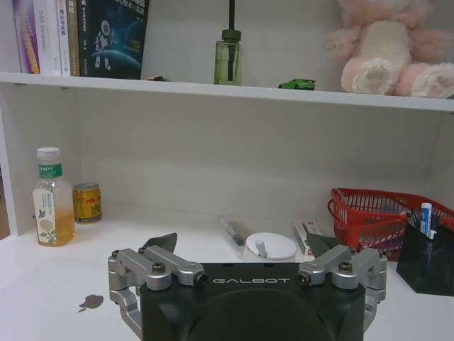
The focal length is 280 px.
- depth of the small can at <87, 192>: 680 millimetres
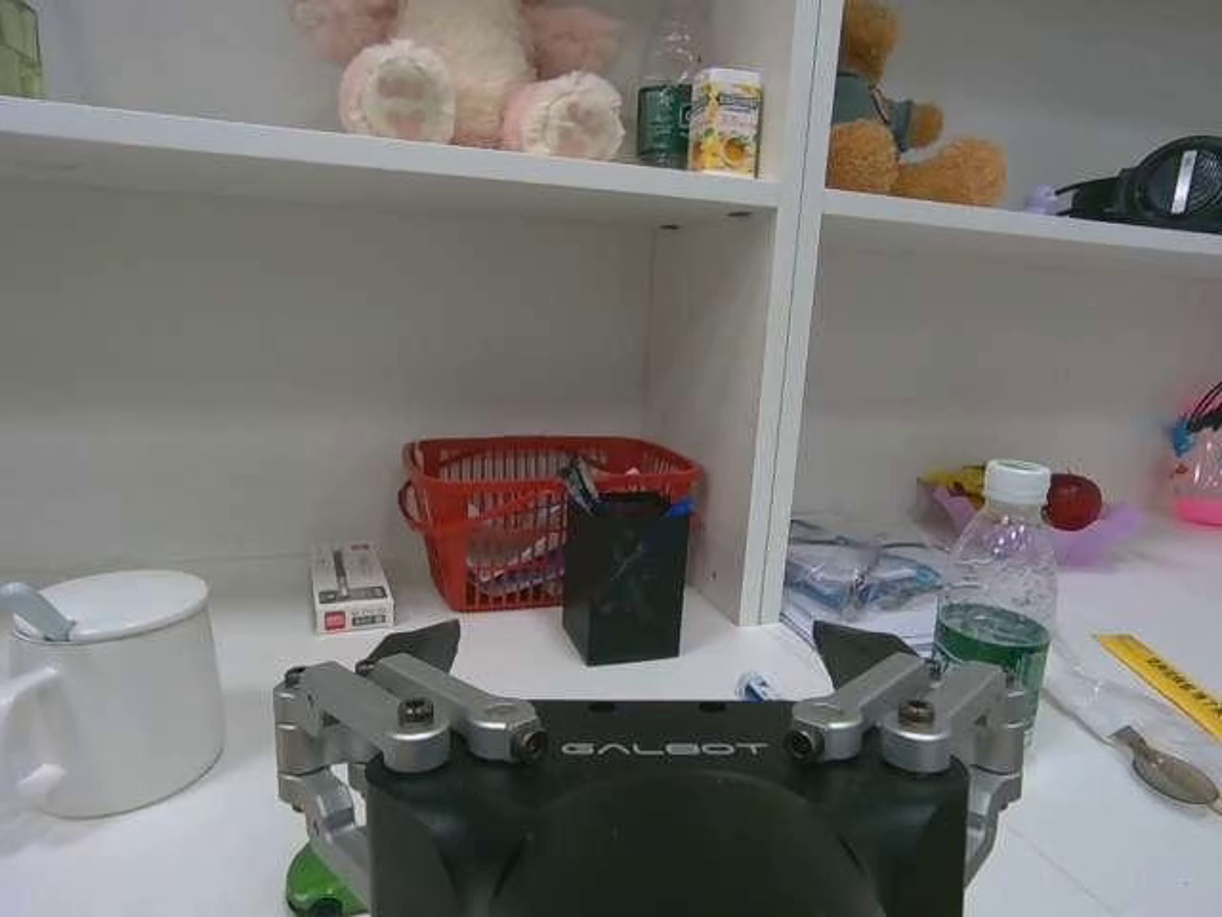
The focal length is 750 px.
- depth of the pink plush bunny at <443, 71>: 466 millimetres
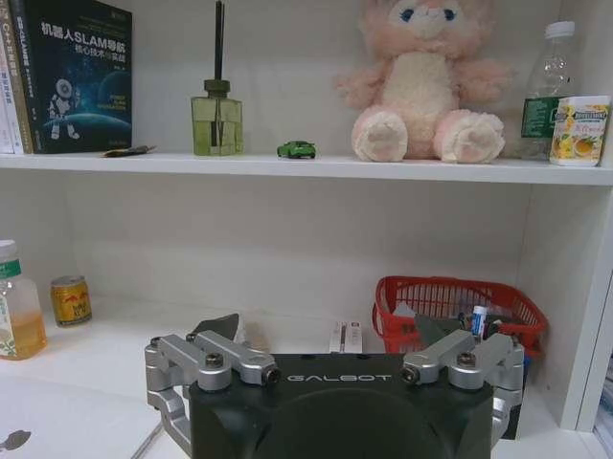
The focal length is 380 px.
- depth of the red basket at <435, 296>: 721 millimetres
